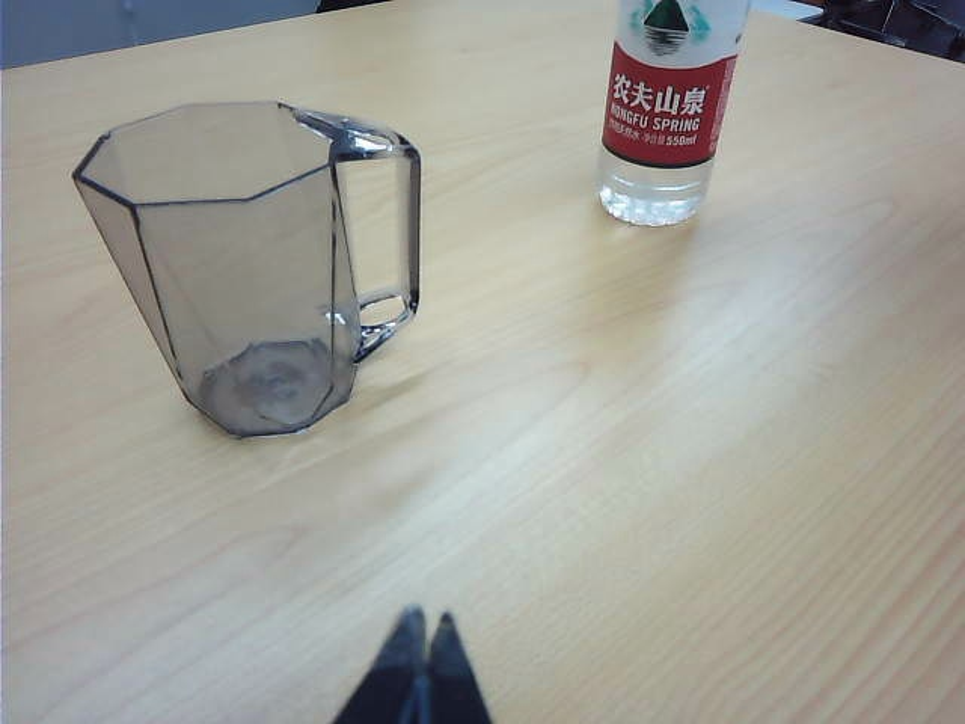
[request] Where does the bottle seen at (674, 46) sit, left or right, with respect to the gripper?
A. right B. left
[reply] A. right
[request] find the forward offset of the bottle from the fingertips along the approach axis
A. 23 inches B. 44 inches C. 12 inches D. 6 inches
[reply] C. 12 inches
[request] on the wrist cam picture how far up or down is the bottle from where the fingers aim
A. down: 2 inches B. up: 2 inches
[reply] B. up: 2 inches
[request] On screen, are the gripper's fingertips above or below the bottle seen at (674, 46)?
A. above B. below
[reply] B. below
